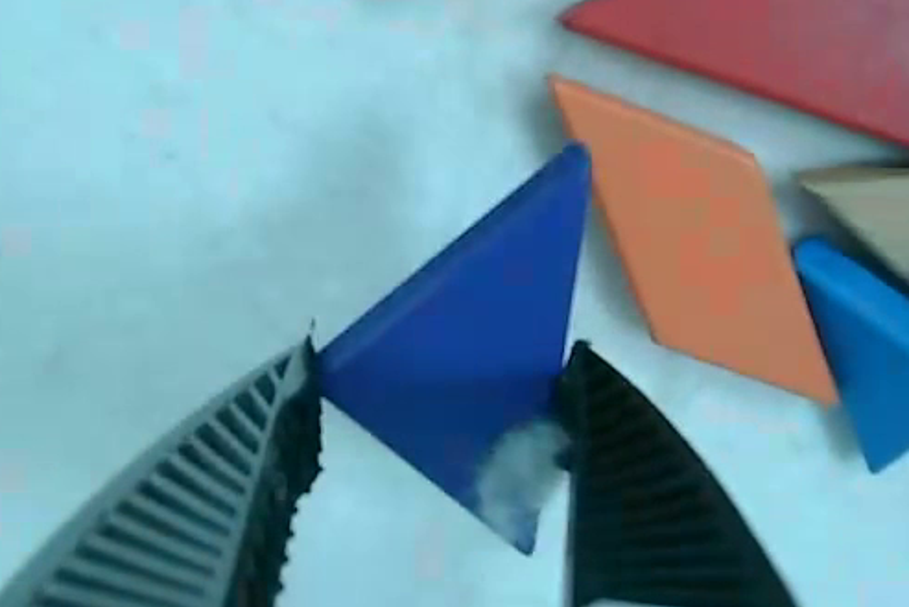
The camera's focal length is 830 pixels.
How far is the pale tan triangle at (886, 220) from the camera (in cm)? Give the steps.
Real size ≈ 1.5 cm
Endpoints: (886, 166), (886, 261)
Size in the image = 261 − 166 = 95 px
Distance from the camera = focal length × real size / size in the image = 830 × 1.5 / 95 = 13.1 cm
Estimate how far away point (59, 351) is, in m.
0.16
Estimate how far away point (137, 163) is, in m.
0.14
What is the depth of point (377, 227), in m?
0.15
